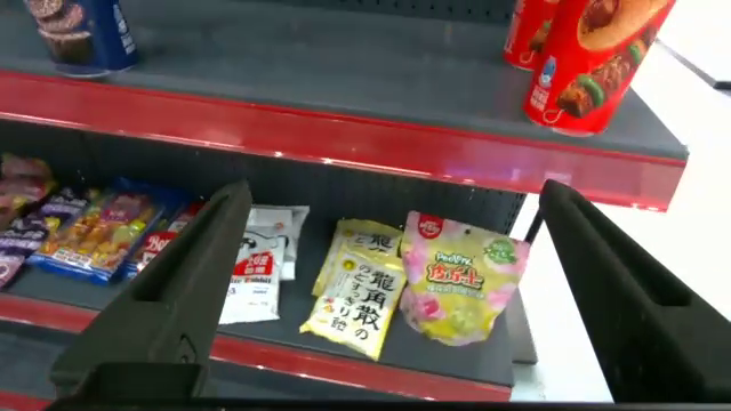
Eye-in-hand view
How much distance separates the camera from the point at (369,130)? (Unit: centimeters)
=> 29
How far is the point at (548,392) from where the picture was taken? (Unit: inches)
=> 42
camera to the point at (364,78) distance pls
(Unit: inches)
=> 13
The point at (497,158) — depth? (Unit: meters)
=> 0.28
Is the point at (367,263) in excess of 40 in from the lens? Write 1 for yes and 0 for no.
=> 0
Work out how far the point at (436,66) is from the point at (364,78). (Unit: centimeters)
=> 8
